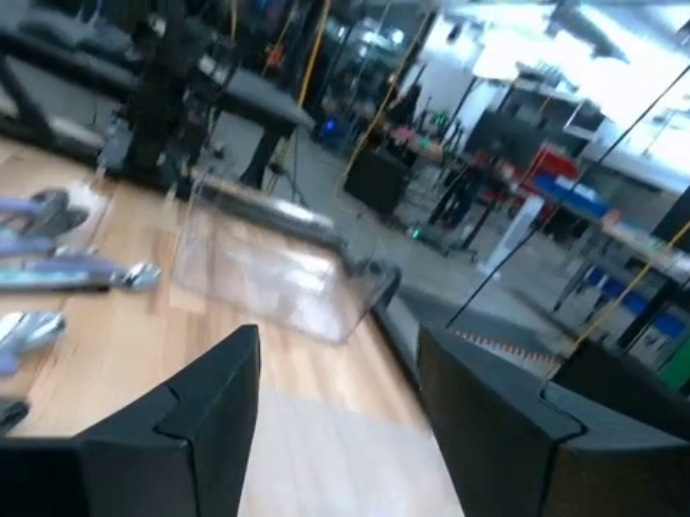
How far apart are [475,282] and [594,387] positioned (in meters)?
2.296

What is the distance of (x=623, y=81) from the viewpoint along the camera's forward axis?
476.5cm

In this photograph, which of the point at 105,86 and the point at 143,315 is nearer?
the point at 143,315

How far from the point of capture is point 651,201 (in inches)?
179.26

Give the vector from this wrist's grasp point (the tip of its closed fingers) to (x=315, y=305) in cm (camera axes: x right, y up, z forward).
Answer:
(-3.7, -3.8, 45.9)

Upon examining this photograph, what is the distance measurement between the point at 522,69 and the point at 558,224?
1.654 m

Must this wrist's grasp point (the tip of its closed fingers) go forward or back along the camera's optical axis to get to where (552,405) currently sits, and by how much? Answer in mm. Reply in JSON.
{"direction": "back", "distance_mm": 39}

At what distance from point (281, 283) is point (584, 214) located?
445.9 cm

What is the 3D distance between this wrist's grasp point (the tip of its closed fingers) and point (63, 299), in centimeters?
39.7

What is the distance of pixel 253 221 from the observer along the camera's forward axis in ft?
2.640

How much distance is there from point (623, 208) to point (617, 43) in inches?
61.73

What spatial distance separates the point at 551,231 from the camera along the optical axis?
4.840 m

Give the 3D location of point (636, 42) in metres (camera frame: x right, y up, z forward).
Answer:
(2.678, 2.003, 4.550)

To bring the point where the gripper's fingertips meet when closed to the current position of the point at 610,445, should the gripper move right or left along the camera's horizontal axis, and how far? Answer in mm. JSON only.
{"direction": "right", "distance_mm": 32}

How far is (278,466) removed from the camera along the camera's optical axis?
368 millimetres

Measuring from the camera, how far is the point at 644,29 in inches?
170.04

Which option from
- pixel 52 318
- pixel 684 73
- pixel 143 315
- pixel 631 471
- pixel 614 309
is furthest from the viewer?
pixel 684 73

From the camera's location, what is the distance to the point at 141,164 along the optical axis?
2.270 feet

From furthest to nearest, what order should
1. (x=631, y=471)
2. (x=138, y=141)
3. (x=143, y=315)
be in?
(x=138, y=141)
(x=143, y=315)
(x=631, y=471)

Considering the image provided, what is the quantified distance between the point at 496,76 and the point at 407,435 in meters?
5.240

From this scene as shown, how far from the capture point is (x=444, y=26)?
490.9cm

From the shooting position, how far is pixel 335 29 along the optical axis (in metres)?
4.824

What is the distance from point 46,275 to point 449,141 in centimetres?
493.4

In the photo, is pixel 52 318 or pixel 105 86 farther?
pixel 105 86

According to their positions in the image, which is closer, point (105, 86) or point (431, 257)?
point (105, 86)

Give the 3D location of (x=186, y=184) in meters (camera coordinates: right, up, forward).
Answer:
(-0.265, 0.123, 0.752)

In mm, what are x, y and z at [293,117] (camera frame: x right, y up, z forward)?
(-131, 357, 1167)
